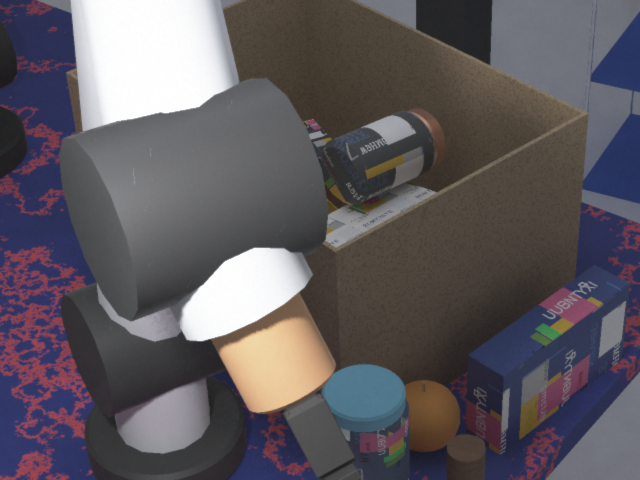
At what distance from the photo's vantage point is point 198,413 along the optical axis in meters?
1.19

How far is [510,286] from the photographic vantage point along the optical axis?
1.30 metres

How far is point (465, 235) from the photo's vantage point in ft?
3.98

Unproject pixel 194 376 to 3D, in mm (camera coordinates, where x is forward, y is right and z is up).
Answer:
(1151, -103, -112)

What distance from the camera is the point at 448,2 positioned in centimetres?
279.6

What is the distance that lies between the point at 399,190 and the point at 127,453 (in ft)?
1.23

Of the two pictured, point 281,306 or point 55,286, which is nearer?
point 281,306

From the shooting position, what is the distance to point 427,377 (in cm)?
127.3

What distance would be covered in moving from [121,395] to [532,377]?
1.157 ft

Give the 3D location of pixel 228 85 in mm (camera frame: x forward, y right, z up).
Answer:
(789, -52, 87)

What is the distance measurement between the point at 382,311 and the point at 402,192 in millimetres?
212

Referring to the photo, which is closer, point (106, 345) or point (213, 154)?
point (213, 154)

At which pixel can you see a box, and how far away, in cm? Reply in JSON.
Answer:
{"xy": [545, 358], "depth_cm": 120.8}

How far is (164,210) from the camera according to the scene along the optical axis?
0.73 metres

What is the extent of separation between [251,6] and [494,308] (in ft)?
1.40

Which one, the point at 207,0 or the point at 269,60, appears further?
the point at 269,60

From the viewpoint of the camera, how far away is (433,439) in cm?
120.1

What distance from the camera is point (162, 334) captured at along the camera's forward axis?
1.11 metres
